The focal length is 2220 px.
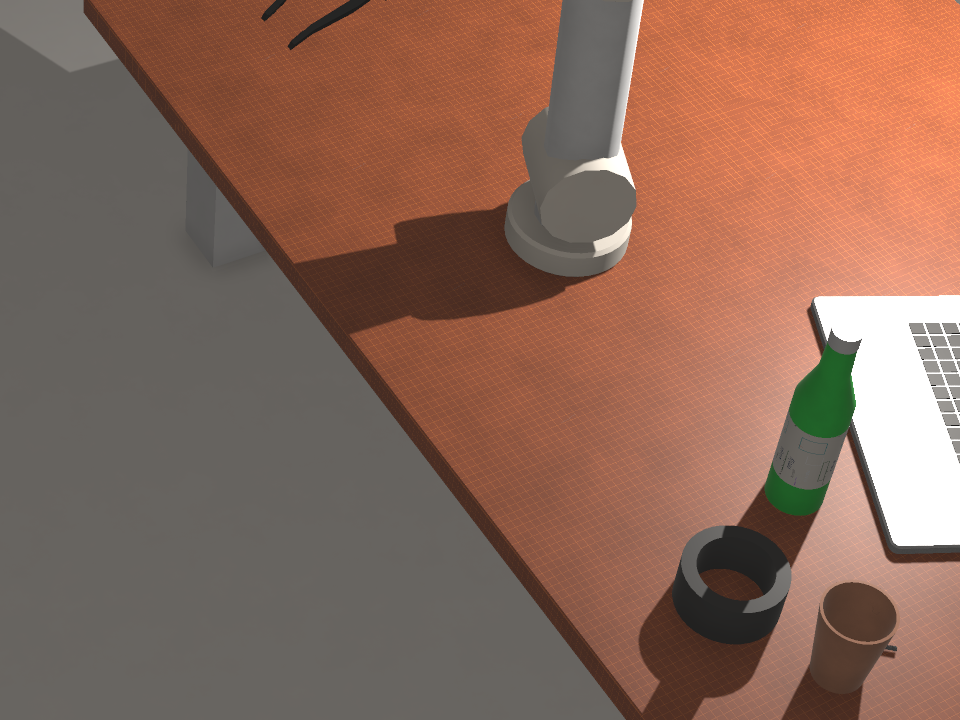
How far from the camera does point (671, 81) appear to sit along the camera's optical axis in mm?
2665

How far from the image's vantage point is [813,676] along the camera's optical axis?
6.761 ft

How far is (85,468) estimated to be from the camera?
326.9cm

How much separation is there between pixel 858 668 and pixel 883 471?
28.6 centimetres

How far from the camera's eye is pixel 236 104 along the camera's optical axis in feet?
8.338

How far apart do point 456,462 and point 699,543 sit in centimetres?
26.1

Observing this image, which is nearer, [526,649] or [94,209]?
[526,649]

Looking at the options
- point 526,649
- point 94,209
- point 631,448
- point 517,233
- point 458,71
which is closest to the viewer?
point 631,448

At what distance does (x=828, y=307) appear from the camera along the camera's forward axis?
2.401m

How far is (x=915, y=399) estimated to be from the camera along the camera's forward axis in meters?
2.318

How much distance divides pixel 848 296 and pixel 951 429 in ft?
0.678

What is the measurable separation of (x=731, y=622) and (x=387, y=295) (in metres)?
0.542

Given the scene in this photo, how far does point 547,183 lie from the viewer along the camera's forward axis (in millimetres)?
2325

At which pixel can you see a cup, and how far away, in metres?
[851, 634], 2.070 metres

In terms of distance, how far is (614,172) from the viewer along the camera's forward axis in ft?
7.598

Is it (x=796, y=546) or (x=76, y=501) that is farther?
(x=76, y=501)

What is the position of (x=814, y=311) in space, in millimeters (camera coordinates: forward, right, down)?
(2398, 361, -52)

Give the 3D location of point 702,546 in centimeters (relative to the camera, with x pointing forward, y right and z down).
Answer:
(209.6, 21.0, 17.6)
